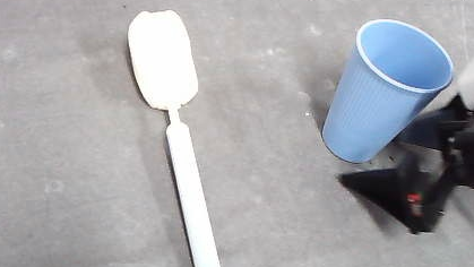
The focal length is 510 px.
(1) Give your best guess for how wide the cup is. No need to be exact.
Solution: 7cm
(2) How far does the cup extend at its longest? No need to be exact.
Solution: 12cm
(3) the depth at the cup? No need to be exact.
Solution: 44cm
